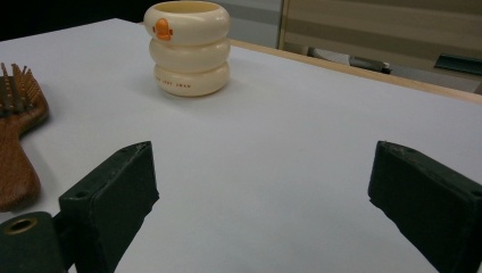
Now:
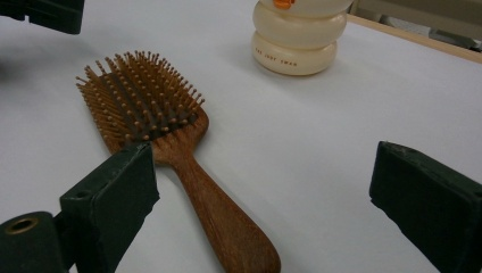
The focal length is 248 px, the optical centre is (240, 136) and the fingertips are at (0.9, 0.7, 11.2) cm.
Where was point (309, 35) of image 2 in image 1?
[196, 60]
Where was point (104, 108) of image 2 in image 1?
out of view
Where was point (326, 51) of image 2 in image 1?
[219, 73]
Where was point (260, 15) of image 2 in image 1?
[155, 49]
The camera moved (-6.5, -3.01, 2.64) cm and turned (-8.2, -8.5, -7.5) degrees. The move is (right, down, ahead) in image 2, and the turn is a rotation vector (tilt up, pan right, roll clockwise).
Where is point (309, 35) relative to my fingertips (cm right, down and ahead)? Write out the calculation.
In image 1: (196, 60)
Lens distortion: small
With the camera's turn undone = (196, 60) rotated by (8.2, 8.5, 7.5) degrees = (245, 17)
Disparity in x = 245 - 309 = -64 px
Pixels from centre = 245 - 240 = 5 px
Depth = (focal length * move right - pixels from centre * move ahead) / disparity = (248 * (-6.5) - 5 * 2.64) / (-64) = (-1612 - 13.2) / (-64) = -1625.2 / (-64) = 25.4 cm
Right of the camera = (x - centre x) * depth / focal length = (309 - 240) * 25.4 / 248 = 7.1 cm
Down from the camera = (y - centre y) * depth / focal length = (35 - 136) * 25.4 / 248 = -10.3 cm
Offset = (right, down, depth) - fingertips = (7.1, -10.3, 25.4) - (0.9, 0.7, 11.2) = (6.2, -11.0, 14.2) cm
Would the fingertips close on that exact spot? no
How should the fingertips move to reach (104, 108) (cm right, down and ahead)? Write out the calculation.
In image 1: out of view, so can't triangulate
Estimated depth ≈ 20.3 cm
Right of the camera ≈ -11.3 cm
Down from the camera ≈ -2.3 cm
Offset = (right, down, depth) - fingertips = (-11.3, -2.3, 20.3) - (0.9, 0.7, 11.2) = (-12.2, -3.0, 9.1) cm
Would the fingertips close on that exact spot? no
